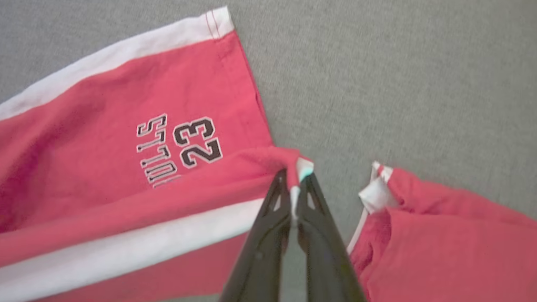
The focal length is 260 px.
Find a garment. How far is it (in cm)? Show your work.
Location: (115, 168)
Endpoints: (70, 65), (152, 300)
Size in pixels = sqrt((152 - 70)^2 + (300 - 65)^2) = 249 px
Actual size: about 19.8 cm
Distance from the camera = focal length * actual size / size in pixels = 260 * 19.8 / 249 = 20.7 cm
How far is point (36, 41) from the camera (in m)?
0.207
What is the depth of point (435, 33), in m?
0.219
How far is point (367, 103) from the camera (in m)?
0.211
